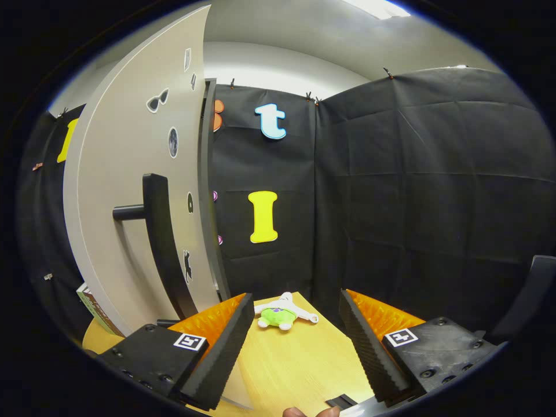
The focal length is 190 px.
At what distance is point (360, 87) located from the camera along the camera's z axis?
843 millimetres

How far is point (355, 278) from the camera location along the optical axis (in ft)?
3.444

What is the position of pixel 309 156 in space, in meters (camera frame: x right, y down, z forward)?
(0.223, -0.435, 1.324)

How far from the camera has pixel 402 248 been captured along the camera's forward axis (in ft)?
2.426

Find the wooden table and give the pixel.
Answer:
[296,358]

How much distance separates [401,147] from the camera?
2.312 ft

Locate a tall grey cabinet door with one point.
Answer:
[134,191]

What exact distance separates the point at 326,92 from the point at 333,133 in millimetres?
639

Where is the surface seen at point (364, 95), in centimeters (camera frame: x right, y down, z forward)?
(48.1, -77.3, 83.5)

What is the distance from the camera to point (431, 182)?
59.0 cm

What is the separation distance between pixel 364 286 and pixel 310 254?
513mm

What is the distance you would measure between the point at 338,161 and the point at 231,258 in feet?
3.173

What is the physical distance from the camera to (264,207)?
1.194 meters

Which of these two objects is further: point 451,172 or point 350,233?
point 350,233

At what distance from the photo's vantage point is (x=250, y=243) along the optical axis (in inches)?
45.83

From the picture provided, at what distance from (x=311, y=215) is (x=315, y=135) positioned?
2.299 ft

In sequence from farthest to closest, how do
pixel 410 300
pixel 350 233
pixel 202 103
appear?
pixel 350 233 > pixel 410 300 > pixel 202 103

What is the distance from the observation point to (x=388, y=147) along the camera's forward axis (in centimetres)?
77.5
